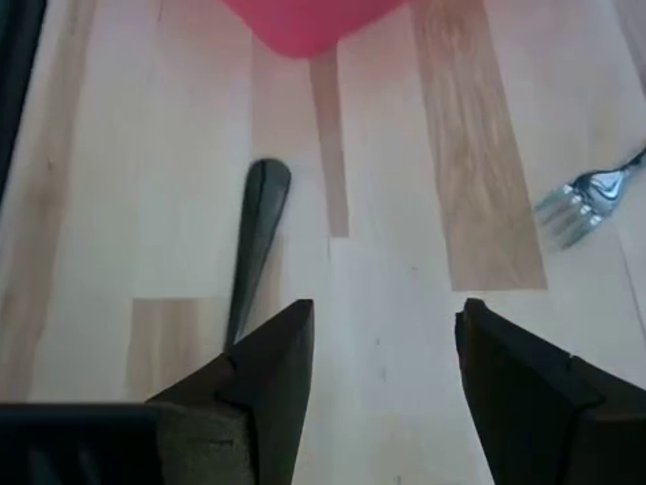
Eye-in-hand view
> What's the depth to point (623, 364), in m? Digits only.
0.183
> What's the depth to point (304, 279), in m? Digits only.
0.183
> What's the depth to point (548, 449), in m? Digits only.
0.062
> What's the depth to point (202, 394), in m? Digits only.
0.063
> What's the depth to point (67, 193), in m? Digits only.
0.187
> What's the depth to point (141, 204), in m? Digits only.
0.188
